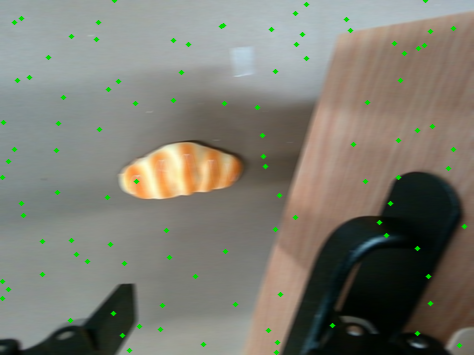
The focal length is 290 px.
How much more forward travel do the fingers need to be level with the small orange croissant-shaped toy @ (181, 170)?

16.0 centimeters

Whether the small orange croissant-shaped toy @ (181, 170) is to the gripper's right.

No

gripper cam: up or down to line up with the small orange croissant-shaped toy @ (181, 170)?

Up

